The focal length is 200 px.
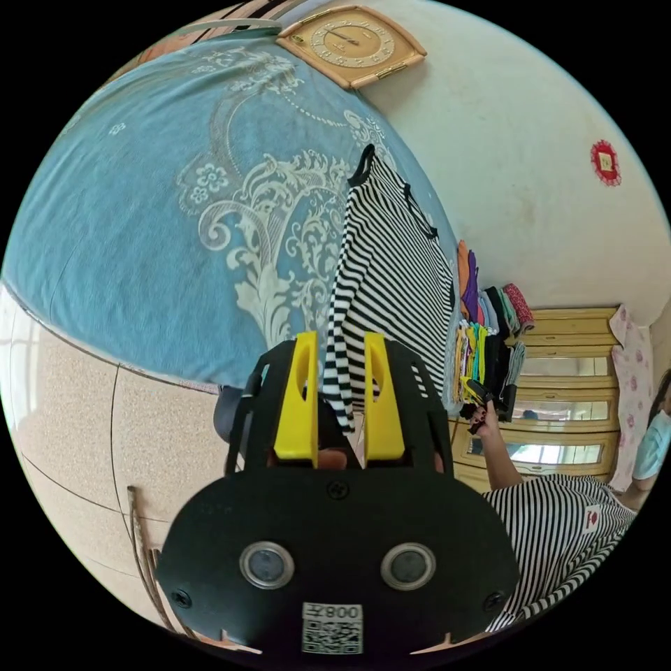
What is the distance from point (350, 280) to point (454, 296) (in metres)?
1.055

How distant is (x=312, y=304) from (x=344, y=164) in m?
0.447

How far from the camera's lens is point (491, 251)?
1.390 m

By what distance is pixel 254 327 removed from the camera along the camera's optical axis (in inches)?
10.69

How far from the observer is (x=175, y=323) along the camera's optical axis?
0.642ft

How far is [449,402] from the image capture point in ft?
3.408

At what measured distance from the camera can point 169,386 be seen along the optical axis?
74.4cm

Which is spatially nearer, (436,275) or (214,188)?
(214,188)

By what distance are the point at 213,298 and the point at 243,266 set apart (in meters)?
0.068

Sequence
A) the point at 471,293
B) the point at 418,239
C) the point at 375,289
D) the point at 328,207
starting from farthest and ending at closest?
the point at 471,293
the point at 418,239
the point at 375,289
the point at 328,207

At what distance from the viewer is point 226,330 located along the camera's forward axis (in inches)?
9.56

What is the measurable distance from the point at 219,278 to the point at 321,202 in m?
0.294

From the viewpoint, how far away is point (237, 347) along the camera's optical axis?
25.3cm

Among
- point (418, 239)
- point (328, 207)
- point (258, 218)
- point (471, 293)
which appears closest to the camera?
point (258, 218)

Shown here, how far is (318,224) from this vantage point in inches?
14.51

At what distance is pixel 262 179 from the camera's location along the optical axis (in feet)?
0.890

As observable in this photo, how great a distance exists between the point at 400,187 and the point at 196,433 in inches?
60.76

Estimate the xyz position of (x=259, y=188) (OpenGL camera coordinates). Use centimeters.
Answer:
(-13.9, 27.1, -27.0)

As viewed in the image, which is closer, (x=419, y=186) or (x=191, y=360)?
(x=191, y=360)

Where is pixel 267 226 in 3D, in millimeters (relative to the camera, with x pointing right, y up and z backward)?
(-120, 196, -289)

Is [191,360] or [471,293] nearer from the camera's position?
[191,360]

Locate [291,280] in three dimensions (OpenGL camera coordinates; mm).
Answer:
(-80, 106, -327)

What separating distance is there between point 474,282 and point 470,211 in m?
0.611
